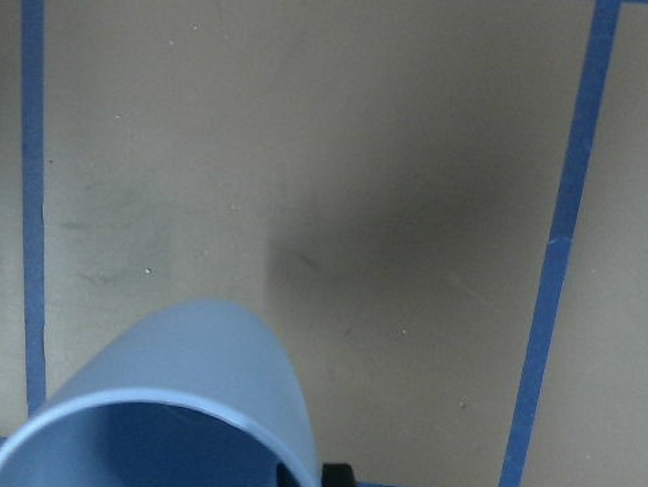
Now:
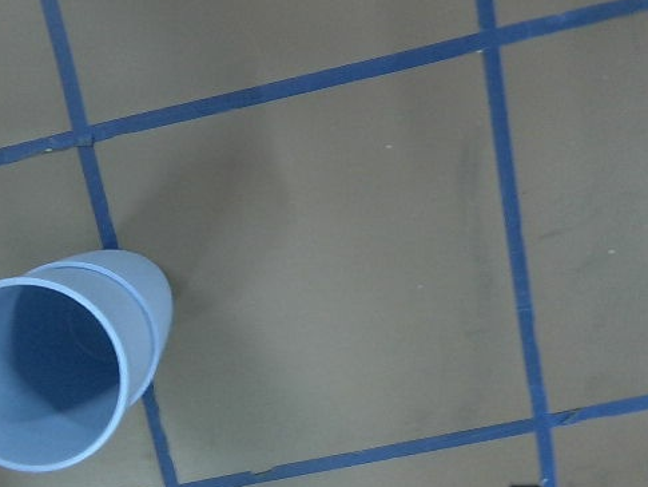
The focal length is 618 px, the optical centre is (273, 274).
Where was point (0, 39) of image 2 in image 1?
out of view
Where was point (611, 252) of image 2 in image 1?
[148, 271]
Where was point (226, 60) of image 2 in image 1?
out of view
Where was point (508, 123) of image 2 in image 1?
[43, 63]
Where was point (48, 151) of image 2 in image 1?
out of view
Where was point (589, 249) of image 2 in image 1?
[123, 259]
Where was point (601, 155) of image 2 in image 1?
[155, 144]
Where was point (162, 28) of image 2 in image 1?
out of view
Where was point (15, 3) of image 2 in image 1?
out of view
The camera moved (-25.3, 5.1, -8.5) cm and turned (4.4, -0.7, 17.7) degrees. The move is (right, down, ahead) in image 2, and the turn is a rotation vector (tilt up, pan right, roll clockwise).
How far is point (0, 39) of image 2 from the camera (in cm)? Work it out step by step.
Match in image 1: out of view, so can't triangulate
Estimated depth ≈ 35.7 cm
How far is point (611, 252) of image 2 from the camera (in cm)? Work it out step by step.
Match in image 1: (148, 271)
Lens distortion: small
With the camera's turn undone = (148, 271) rotated by (-4.4, 0.7, -17.7) degrees = (167, 355)
Shift in x = 167 - 611 = -444 px
Pixels from centre = 167 - 273 = -106 px
Depth = (focal length · move right - pixels from centre · move ahead) / shift = (618 · (-25.3) - (-106) · (-8.5)) / (-444) = (-15635.4 - 901) / (-444) = -16536.4 / (-444) = 37.2 cm
